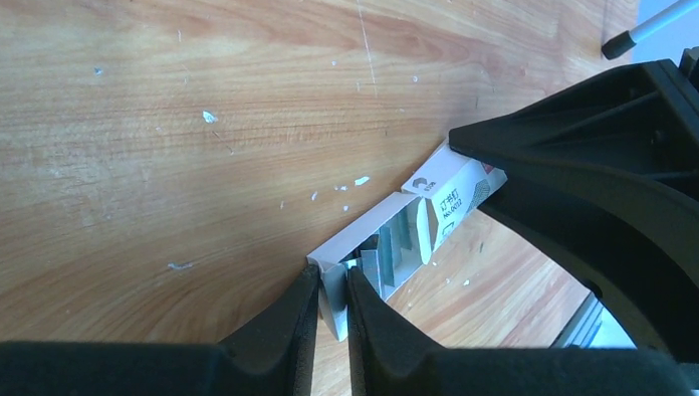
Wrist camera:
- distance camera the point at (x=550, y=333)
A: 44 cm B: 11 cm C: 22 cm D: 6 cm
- A
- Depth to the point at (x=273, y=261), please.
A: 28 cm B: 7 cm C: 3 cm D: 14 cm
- D
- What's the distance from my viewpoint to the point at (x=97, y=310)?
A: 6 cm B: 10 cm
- B
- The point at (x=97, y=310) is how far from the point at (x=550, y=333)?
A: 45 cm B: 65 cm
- A
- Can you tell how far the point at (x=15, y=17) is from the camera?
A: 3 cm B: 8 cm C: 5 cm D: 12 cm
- B
